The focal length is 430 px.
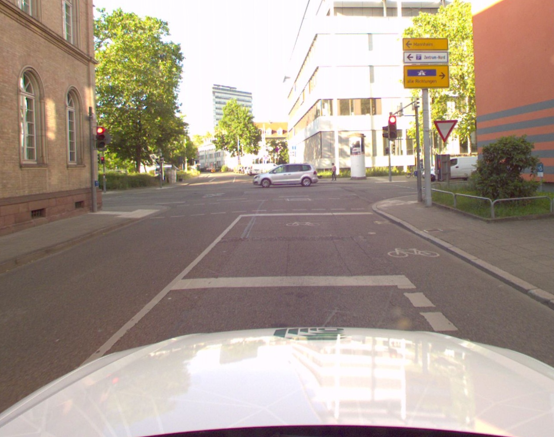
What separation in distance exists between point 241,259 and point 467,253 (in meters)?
3.83

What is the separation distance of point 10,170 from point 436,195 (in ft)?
41.4

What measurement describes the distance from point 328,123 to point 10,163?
40.1 m

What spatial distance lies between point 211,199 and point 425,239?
13.9 metres

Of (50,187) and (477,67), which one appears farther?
(477,67)

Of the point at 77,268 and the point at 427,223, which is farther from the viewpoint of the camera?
the point at 427,223

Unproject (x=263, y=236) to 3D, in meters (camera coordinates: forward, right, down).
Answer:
(9.51, -0.25, 0.36)

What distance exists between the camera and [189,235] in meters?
10.4

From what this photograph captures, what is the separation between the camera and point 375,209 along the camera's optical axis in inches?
569

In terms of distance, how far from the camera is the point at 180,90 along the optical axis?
37981 millimetres

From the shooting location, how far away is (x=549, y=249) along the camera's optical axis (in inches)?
262

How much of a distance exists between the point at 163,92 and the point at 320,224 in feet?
88.2

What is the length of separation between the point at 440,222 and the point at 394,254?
365 centimetres

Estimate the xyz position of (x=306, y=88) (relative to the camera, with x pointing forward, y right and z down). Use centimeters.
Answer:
(5927, 445, -1839)

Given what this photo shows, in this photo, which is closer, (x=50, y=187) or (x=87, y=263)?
(x=87, y=263)

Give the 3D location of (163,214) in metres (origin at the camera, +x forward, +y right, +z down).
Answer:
(16.17, -4.11, -0.20)

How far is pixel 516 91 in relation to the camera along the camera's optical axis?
51.1 feet

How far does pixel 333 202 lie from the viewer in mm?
17181

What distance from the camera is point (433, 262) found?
22.1 feet

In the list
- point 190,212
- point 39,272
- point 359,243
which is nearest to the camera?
point 39,272

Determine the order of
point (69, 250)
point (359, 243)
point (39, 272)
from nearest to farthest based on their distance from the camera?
point (39, 272) < point (359, 243) < point (69, 250)

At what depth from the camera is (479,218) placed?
1027 cm

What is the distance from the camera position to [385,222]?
1157 centimetres
